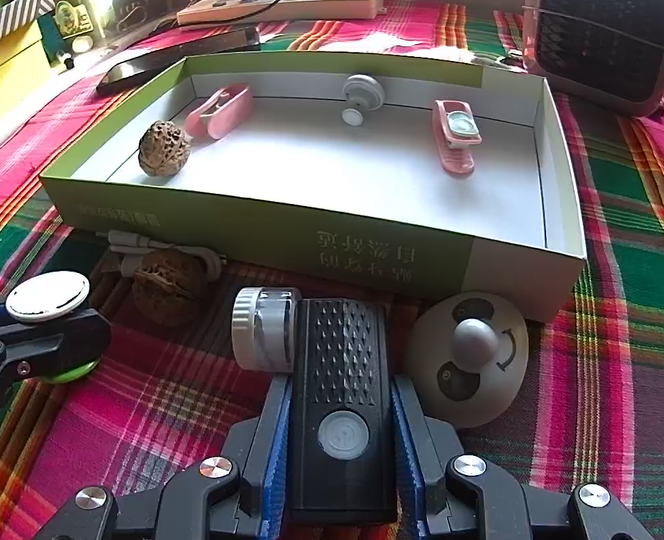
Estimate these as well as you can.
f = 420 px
What distance is the surface at (477, 394) from the camera at?
In this image, the depth of the surface at (477, 394) is roughly 105 mm.
The surface at (555, 168) — depth?
Relative to the camera, the surface at (555, 168) sits at a depth of 161 mm.
Can you tell if the surface at (383, 381) is closer to the camera than the surface at (240, 216)? (Y/N)
Y
Which is the more faraway one, the surface at (594, 223) or the surface at (368, 490)?
Between the surface at (368, 490) and the surface at (594, 223), the one that lies farther from the camera is the surface at (594, 223).
The surface at (626, 53) is how far from the camera?
In camera coordinates, the surface at (626, 53) has a depth of 202 mm.
Measure the straight-line distance from the surface at (240, 216) to the surface at (383, 381).
The direct distance between the surface at (240, 216) and the surface at (383, 381) works out to 75 mm.
I want to know how far the surface at (594, 223) is from the surface at (626, 53).
A string stretched from the surface at (594, 223) to the surface at (626, 53) would measure 149 mm.
